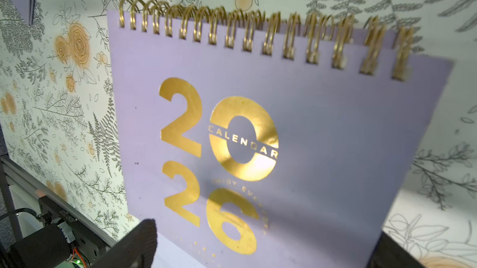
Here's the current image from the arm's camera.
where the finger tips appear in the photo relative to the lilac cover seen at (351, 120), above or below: below
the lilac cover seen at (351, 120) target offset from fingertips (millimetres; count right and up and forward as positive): [+32, +56, -3]
